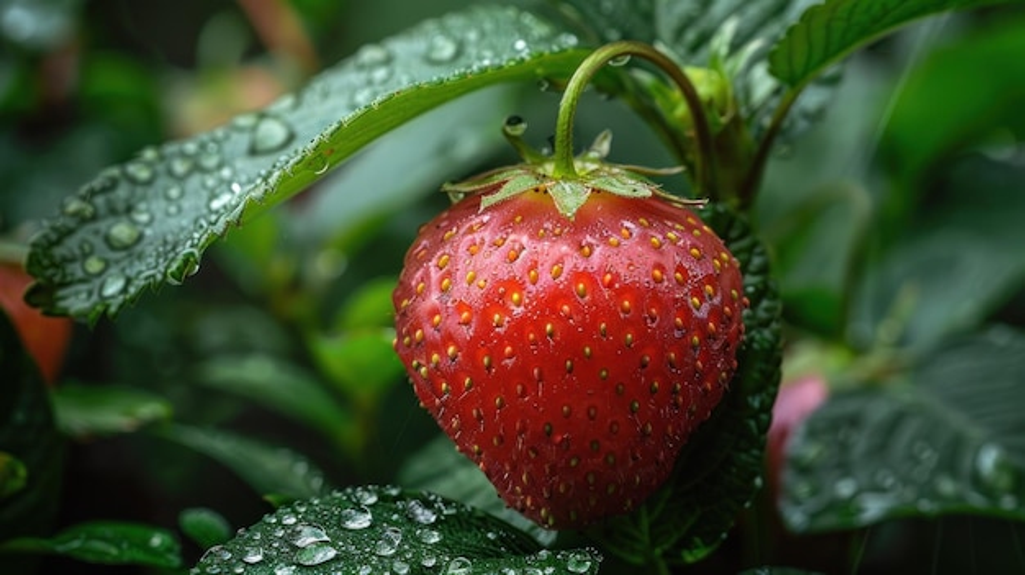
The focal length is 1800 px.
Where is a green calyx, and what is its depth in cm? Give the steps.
Pixel: (590, 162)
Endpoints: (452, 195), (701, 104)
Size in pixels = √((701 - 452)² + (195 - 104)²) = 265 px
True size ≈ 2.7 cm
Distance = focal length · true size / size in pixels = 1800 · 2.7 / 265 = 18.3 cm
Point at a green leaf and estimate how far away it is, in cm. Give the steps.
Pixel: (721, 436)
Endpoints: (675, 561), (763, 246)
Size in pixels = √((763 - 675)² + (561 - 246)²) = 327 px
True size ≈ 3.5 cm
Distance = focal length · true size / size in pixels = 1800 · 3.5 / 327 = 19.3 cm
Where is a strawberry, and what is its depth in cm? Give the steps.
Pixel: (570, 333)
Endpoints: (528, 166), (613, 513)
Size in pixels = √((613 - 528)² + (513 - 166)²) = 357 px
True size ≈ 3.5 cm
Distance = focal length · true size / size in pixels = 1800 · 3.5 / 357 = 17.6 cm
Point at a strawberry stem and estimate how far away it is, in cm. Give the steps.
Pixel: (668, 69)
Endpoints: (562, 95), (708, 123)
Size in pixels = √((708 - 562)² + (123 - 95)²) = 149 px
True size ≈ 1.5 cm
Distance = focal length · true size / size in pixels = 1800 · 1.5 / 149 = 18.1 cm
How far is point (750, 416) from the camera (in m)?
0.19
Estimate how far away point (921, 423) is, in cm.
24.5
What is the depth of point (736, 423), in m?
0.19
